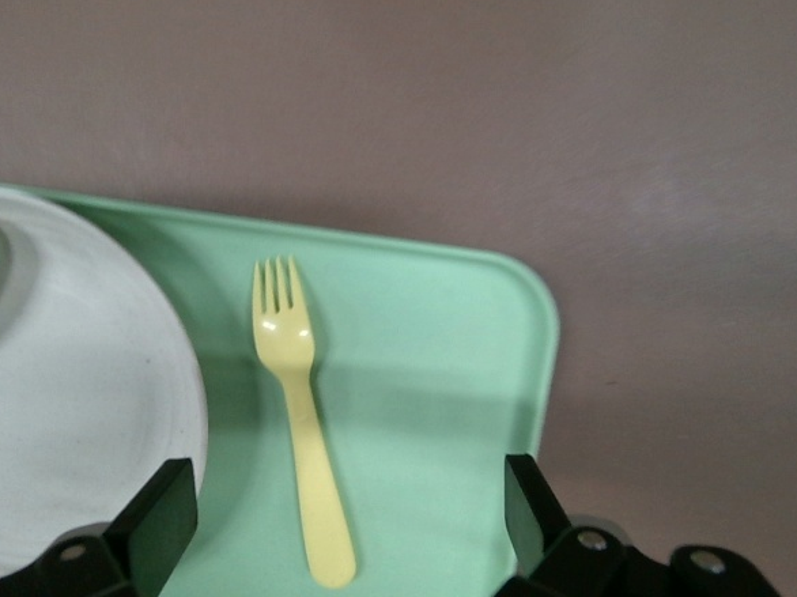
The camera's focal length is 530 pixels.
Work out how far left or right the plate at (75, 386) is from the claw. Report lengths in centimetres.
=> Left 13.4 centimetres
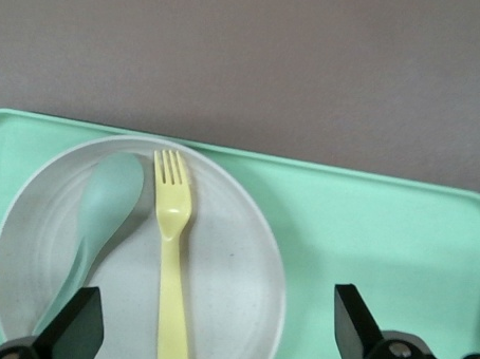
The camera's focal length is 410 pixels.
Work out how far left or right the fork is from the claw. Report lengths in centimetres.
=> Left 3.6 centimetres
